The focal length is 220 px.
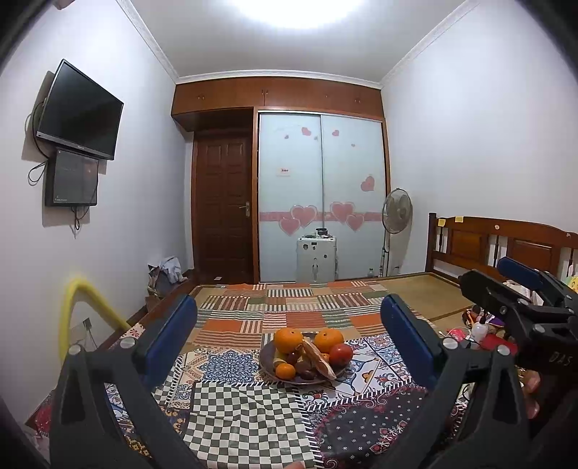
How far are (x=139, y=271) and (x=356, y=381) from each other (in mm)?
1891

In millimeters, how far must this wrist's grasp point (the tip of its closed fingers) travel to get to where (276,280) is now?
2320

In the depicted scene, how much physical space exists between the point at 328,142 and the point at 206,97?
1529mm

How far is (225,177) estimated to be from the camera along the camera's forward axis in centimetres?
283.5

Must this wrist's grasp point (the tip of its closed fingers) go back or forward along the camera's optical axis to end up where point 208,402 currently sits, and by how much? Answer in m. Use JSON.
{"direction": "forward", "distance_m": 0.162}

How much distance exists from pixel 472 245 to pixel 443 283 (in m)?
0.38

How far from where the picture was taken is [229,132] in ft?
9.15

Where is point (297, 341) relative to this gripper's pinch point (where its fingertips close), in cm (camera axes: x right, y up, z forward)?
(1.5, -17.9, 27.0)

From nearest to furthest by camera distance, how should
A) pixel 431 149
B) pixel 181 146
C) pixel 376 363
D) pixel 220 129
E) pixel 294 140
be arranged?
pixel 376 363
pixel 431 149
pixel 294 140
pixel 181 146
pixel 220 129

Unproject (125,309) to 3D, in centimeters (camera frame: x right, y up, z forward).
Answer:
(-126.2, -58.7, 128.2)

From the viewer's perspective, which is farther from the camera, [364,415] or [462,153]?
[462,153]

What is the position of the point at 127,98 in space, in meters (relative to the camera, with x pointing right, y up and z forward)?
(-1.299, 1.078, 1.165)

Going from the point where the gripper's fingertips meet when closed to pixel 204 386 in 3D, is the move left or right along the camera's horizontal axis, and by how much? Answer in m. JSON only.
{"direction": "left", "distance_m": 0.164}

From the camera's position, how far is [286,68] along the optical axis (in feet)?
6.79

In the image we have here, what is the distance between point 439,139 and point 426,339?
6.528 ft

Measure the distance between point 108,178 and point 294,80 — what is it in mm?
2205

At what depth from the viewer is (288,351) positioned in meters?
0.40

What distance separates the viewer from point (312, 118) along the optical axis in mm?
2277

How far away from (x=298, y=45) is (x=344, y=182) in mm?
1590

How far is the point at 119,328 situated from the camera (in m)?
1.10

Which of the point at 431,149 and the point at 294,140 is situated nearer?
the point at 431,149

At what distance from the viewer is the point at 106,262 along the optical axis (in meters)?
1.12

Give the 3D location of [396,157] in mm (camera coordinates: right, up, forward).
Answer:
(1204, 847, 2194)

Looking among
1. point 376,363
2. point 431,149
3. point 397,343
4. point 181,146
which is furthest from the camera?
point 181,146

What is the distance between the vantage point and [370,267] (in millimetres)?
2448

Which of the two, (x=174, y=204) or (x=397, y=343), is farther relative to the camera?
(x=174, y=204)

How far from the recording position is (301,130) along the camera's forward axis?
2.28 metres
